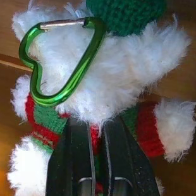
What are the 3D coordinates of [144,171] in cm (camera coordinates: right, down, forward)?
(1.3, 2.2, 7.5)

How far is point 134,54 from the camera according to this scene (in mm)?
98

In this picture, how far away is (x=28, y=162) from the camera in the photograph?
0.365 feet

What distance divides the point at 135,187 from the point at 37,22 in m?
0.076

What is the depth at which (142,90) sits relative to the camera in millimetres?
106

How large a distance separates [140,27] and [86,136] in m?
0.046

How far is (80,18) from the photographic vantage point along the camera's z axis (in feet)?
0.325

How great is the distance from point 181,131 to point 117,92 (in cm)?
3.2

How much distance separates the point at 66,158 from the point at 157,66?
0.164 ft

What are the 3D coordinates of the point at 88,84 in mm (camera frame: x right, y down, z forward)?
(-4, -5, 95)

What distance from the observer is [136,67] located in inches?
3.89

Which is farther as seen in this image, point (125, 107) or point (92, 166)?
point (125, 107)

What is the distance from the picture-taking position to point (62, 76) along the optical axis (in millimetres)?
95

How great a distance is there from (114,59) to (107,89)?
0.012 metres

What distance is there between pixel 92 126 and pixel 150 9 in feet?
0.158

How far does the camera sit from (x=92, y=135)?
9.3cm

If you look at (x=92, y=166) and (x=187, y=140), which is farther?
(x=187, y=140)

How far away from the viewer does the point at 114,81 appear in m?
0.098

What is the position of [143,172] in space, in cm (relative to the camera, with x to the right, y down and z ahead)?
(1.3, 2.2, 7.4)

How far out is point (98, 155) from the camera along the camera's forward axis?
0.297 feet
